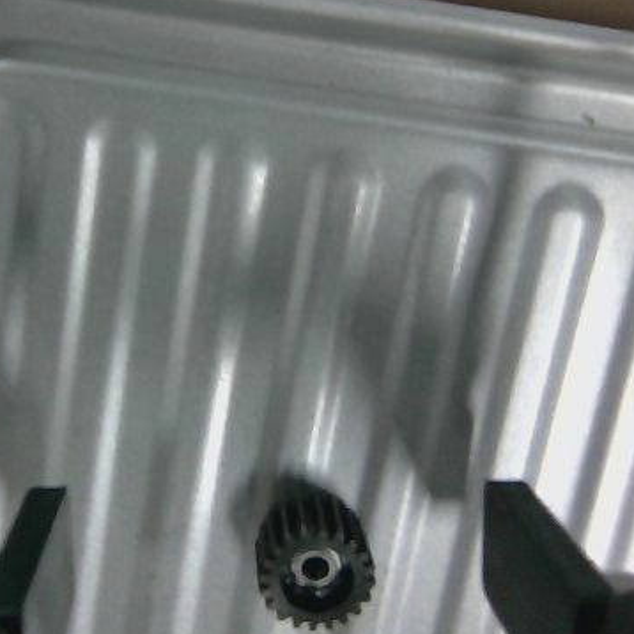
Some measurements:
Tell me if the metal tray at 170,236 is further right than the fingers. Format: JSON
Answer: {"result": false}
